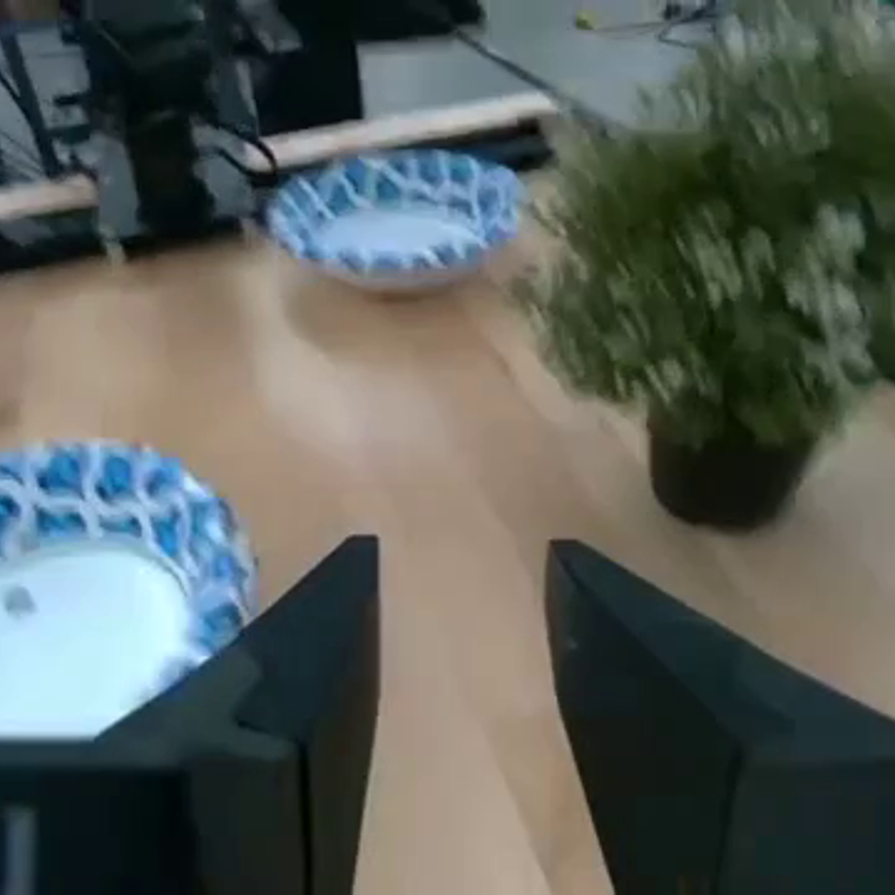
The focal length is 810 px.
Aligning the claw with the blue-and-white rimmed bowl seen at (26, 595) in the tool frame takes 17.5 centimetres to the left and 13.0 centimetres down.
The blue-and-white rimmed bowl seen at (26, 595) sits 30.6 centimetres from the gripper's fingertips.
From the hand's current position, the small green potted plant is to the right.
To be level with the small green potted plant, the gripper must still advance 14.9 centimetres.
